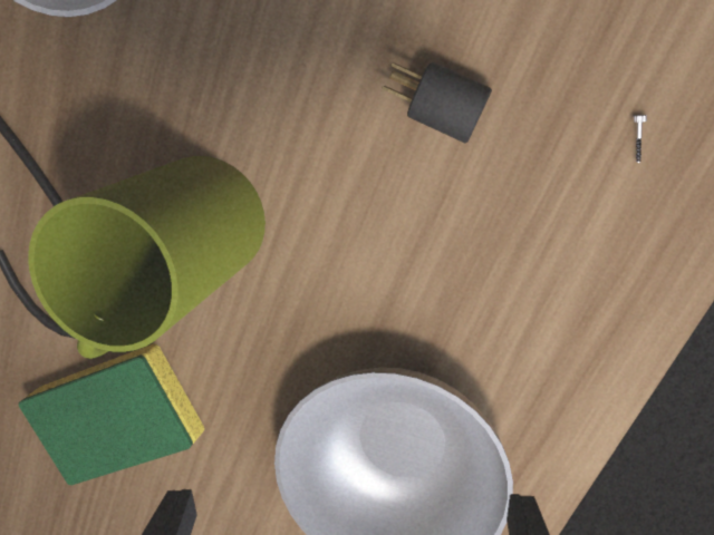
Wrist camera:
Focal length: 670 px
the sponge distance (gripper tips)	36.6cm.
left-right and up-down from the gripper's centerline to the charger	3.3cm to the right / 1.9cm up.
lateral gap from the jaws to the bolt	13.7cm to the right.
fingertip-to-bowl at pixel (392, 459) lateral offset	0.9cm to the right.
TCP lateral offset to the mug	14.9cm to the left.
